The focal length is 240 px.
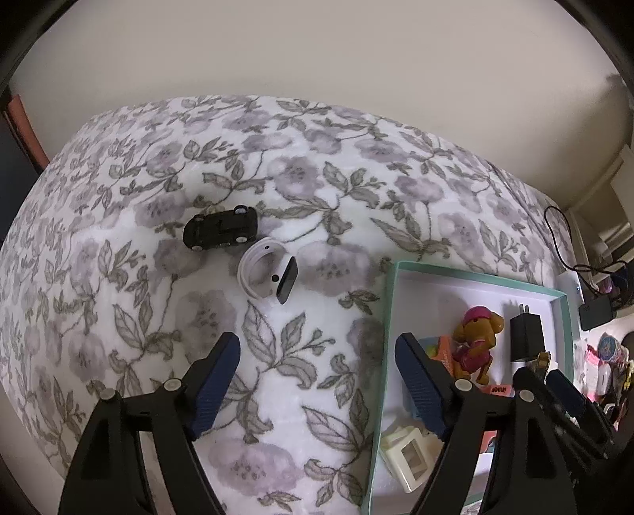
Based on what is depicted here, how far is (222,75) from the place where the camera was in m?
0.316

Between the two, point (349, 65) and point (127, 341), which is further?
point (349, 65)

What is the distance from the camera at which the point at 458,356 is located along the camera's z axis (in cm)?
17.5

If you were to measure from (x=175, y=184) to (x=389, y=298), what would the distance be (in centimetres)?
27.4

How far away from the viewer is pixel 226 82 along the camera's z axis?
32.8 centimetres

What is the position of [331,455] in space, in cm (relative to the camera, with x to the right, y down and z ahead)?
(1.3, 14.8, 15.6)

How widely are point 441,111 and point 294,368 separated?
16.98 inches

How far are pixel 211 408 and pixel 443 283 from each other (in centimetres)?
22.2

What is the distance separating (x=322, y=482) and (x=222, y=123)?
1.503ft

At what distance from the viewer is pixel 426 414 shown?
7.2 centimetres

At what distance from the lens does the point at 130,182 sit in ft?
0.826

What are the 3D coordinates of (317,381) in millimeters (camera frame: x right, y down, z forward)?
(1, 87, 181)

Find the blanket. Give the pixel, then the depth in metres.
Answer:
[119, 246], 0.210 metres

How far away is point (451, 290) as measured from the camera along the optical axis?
0.217 metres

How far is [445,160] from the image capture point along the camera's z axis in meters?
0.306

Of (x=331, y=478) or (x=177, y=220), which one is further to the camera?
(x=177, y=220)

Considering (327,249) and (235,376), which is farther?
(327,249)

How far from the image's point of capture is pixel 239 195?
24.5 cm
